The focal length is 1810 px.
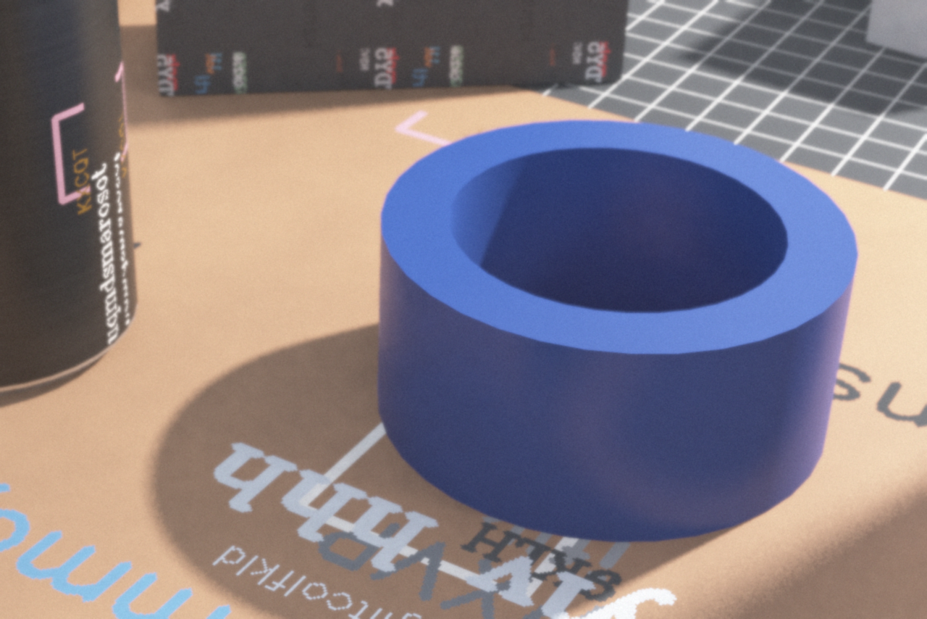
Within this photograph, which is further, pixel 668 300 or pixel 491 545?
pixel 668 300

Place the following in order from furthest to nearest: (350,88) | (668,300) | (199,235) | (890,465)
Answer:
(350,88), (199,235), (668,300), (890,465)

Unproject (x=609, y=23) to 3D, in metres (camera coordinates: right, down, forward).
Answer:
(0.046, -0.091, 0.573)

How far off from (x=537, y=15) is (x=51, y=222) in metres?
0.214

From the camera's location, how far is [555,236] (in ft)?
1.472

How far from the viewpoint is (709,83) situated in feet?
1.929

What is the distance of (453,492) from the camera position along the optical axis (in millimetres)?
395

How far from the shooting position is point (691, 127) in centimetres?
56.0

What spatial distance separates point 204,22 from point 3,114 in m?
0.176

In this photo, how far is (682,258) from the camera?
447 mm

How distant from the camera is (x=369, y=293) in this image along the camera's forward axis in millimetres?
468

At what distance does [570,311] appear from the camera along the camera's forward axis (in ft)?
1.223

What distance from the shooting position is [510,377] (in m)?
0.370

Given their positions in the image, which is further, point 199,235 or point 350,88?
point 350,88

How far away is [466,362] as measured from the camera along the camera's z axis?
0.375 m

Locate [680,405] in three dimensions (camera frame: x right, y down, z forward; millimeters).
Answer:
(44, 20, 368)

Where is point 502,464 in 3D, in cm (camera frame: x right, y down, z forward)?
(0.8, 3.3, 38.2)

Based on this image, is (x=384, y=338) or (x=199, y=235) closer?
(x=384, y=338)

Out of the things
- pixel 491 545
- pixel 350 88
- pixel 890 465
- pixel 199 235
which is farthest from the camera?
pixel 350 88

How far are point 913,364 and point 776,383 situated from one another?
8.7cm

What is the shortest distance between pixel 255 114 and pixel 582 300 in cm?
14.5

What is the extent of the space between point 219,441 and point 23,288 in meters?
0.056

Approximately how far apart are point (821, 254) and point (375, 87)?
213 mm
